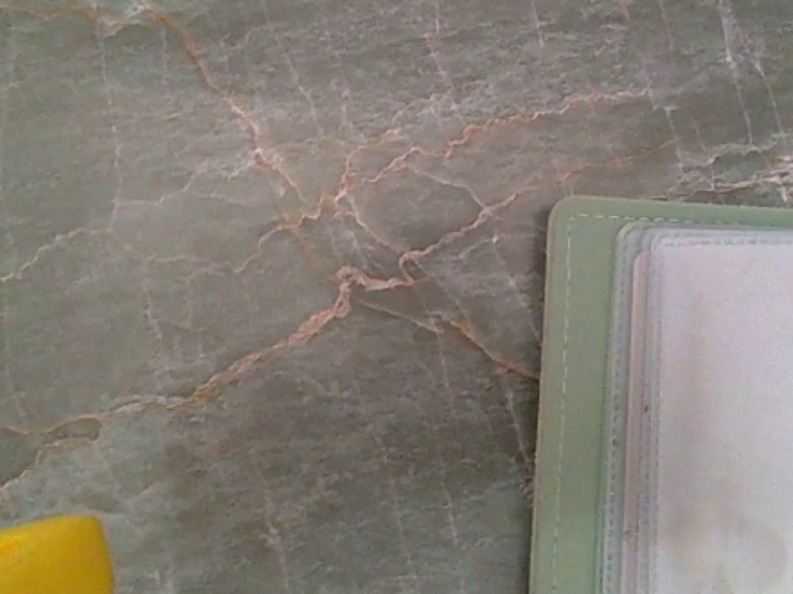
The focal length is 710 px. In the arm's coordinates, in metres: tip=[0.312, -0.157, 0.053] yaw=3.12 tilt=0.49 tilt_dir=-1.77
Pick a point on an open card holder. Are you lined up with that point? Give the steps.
Open card holder: at (570, 431)
Going straight down, the gripper lands at: (436, 457)
Offset right in the picture ≈ 0.027 m
Offset up in the picture ≈ 0.005 m
Picture right, in the arm's axes = (cos(yaw), sin(yaw)) = (cos(3.12), sin(3.12)) = (-1.000, 0.022)
Picture up, in the arm's axes = (-sin(yaw), cos(yaw)) = (-0.022, -1.000)
Move = offset right × picture right + offset up × picture up = 0.027 × (-1.000, 0.022) + 0.005 × (-0.022, -1.000) = (-0.027, -0.004) m
Target = tip + move = (0.312, -0.157) + (-0.027, -0.004) = (0.285, -0.161) m
Distance to move = √((-0.027)² + (-0.004)²) = 0.027 m
Lined up (within 0.02 m)? 0.027 ≥ 0.02, so no
